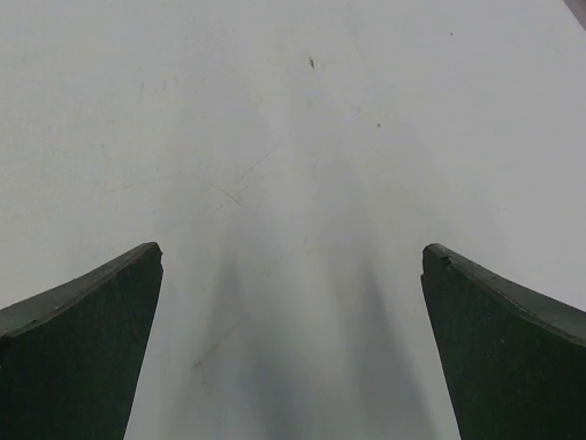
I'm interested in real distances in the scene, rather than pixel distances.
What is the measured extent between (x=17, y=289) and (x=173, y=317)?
82 mm

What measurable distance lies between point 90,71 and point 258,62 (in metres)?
0.110

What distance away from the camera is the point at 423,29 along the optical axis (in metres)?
0.284

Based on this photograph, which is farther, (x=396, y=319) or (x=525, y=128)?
(x=525, y=128)

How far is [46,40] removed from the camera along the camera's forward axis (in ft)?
0.993

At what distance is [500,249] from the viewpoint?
8.47 inches

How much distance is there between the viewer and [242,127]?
0.258 meters

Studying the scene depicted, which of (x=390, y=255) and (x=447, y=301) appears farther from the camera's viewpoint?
(x=390, y=255)

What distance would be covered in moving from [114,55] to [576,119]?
28.4 centimetres

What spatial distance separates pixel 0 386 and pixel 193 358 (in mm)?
136

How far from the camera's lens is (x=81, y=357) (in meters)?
0.096

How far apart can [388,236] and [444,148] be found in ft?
0.206

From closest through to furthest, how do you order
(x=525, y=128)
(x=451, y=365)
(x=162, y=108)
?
(x=451, y=365) < (x=525, y=128) < (x=162, y=108)

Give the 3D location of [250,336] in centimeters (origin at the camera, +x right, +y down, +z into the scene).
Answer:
(-1.9, 5.2, 20.4)

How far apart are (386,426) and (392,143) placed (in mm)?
141

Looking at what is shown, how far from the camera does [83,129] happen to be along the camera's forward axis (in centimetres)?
26.5

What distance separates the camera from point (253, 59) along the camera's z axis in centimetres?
28.2

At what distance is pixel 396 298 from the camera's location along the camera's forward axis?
20.8 centimetres

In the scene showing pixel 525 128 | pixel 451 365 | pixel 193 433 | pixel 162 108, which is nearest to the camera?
pixel 451 365

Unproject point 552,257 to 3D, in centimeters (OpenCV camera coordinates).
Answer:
(12.2, 1.8, 21.2)

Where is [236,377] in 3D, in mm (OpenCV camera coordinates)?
(-24, 68, 197)

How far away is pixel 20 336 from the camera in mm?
77

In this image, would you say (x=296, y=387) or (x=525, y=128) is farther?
(x=525, y=128)
